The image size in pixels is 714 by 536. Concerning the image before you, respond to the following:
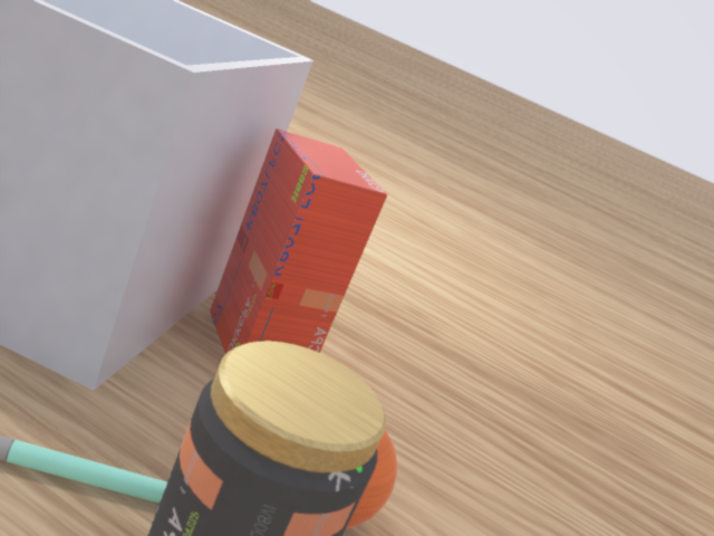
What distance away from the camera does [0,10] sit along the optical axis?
0.443 m

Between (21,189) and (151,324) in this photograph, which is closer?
(21,189)

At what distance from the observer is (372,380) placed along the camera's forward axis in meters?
0.666

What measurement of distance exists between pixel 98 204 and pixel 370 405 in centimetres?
22.6

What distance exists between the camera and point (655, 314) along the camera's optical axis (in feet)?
4.077

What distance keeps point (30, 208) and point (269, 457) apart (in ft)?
0.867

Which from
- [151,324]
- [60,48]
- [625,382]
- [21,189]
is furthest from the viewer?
[625,382]

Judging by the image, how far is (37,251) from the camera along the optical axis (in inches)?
19.03

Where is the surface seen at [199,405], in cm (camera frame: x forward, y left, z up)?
(32.9, 6.8, -5.9)

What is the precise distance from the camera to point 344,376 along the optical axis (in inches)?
14.17

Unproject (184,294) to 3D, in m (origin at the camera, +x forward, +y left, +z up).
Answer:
(0.610, 0.137, -0.021)

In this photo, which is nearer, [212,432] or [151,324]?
[212,432]

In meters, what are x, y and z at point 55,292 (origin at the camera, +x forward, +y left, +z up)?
(0.489, 0.193, -0.015)

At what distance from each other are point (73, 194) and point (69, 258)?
0.041 m

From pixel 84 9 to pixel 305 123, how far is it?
844 millimetres

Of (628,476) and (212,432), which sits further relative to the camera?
(628,476)

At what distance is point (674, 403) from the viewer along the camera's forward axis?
2.968ft

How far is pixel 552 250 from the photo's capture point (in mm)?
1365

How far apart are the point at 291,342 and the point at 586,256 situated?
97.2 centimetres

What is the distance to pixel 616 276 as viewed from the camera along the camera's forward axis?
1.377 meters

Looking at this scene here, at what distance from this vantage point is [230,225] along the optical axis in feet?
2.136

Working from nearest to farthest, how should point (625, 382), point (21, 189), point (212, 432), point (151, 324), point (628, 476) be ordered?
point (212, 432) → point (21, 189) → point (151, 324) → point (628, 476) → point (625, 382)

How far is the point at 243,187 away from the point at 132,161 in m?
0.190
